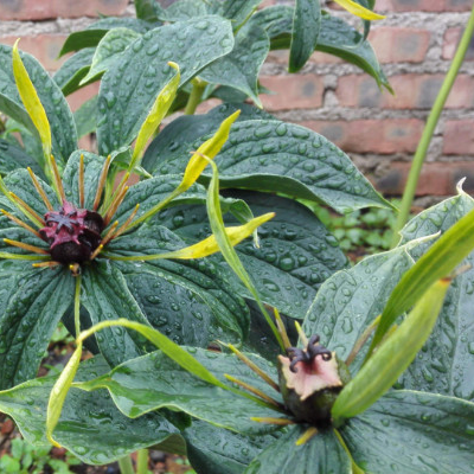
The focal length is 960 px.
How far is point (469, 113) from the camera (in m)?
1.285
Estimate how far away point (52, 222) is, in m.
0.450
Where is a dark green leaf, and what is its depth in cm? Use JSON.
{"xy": [286, 165], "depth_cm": 51.7}
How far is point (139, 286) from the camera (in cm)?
48.3
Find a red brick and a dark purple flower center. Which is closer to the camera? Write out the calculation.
Red brick: pixel (26, 44), depth ≈ 126.3 cm
Dark purple flower center: pixel (72, 234), depth ≈ 44.6 cm
Compare the depths: 44.6 < 126.3
Answer: dark purple flower center
